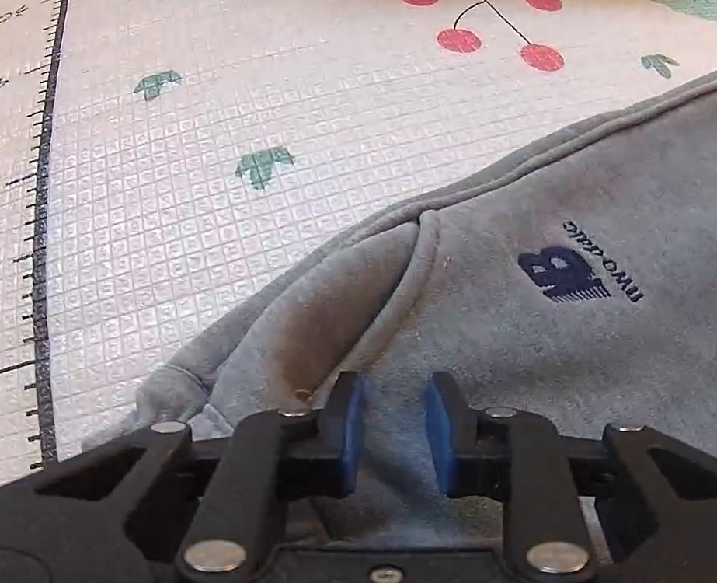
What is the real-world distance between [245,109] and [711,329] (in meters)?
0.219

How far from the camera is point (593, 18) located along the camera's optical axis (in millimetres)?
302

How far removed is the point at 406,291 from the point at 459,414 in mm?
64

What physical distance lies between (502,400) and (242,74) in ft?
0.677

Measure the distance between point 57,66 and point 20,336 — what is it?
0.606 ft

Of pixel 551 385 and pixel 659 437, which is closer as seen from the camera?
pixel 659 437

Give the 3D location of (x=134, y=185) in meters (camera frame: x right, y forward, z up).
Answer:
(-0.098, 0.235, 0.045)

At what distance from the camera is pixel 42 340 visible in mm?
195

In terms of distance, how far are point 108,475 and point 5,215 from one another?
200mm

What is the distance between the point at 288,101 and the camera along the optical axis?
261 millimetres

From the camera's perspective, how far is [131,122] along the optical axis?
258 mm

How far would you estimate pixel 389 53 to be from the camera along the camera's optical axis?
0.921 feet

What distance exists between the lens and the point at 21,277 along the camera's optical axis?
0.211 metres

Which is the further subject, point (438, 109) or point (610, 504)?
point (438, 109)

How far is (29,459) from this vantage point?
0.558ft

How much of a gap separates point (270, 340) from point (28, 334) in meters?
0.110

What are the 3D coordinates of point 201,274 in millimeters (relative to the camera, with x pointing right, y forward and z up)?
(-58, 210, 6)

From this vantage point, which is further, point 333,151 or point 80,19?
point 80,19

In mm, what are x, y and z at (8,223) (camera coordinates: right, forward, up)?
(-159, 227, 28)

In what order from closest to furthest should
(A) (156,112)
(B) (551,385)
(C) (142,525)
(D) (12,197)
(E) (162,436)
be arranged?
1. (C) (142,525)
2. (E) (162,436)
3. (B) (551,385)
4. (D) (12,197)
5. (A) (156,112)

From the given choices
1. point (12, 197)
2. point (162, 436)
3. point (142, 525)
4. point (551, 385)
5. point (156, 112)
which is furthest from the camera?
point (156, 112)

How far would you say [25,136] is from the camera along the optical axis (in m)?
0.259

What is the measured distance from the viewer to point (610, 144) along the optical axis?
0.222 metres
